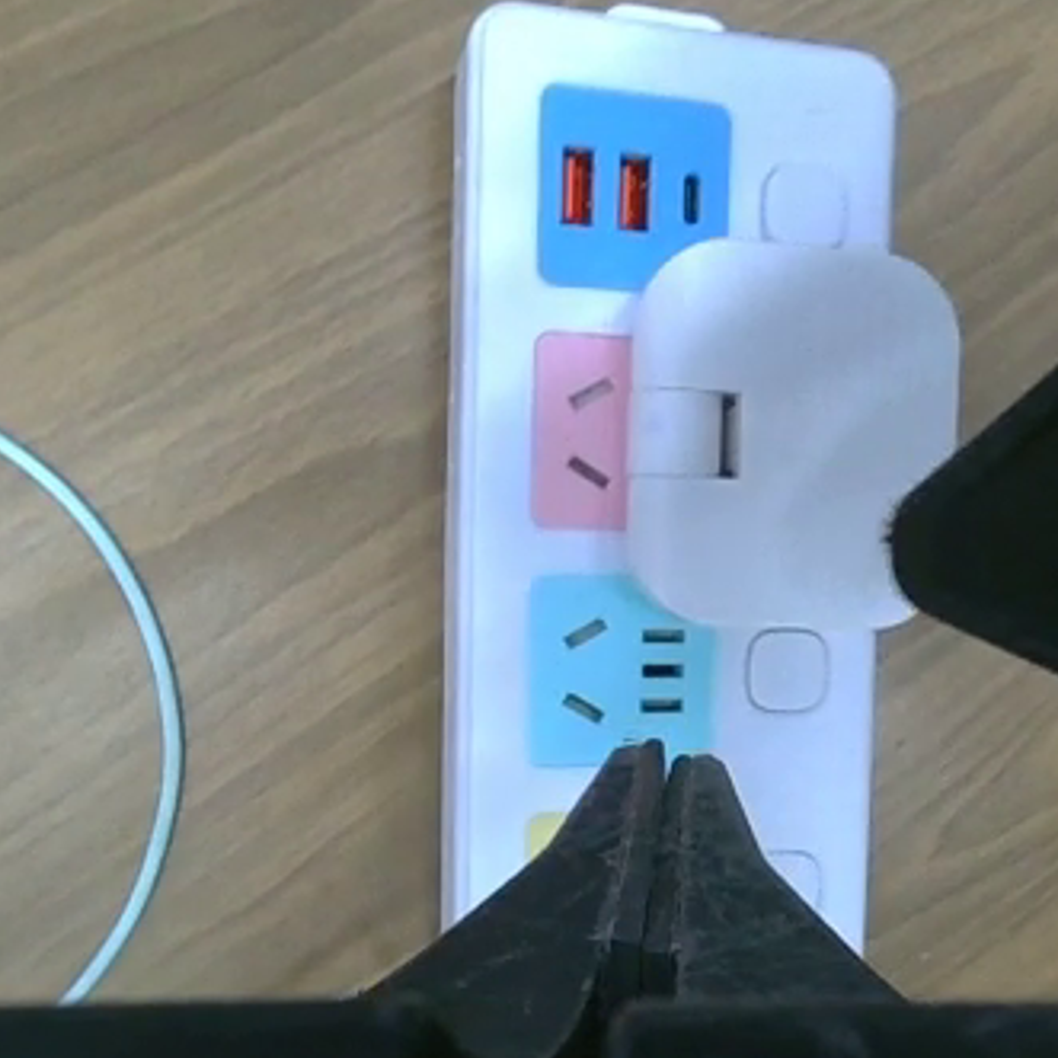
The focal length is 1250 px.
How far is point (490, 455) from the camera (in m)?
0.212
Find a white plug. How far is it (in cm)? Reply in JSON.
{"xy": [791, 365], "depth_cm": 20.9}
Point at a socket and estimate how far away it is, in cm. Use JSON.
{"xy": [621, 676], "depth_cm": 22.2}
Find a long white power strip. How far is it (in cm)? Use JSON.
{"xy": [628, 139], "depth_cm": 21.4}
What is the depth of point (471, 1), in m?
0.235
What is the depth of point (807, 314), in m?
0.209
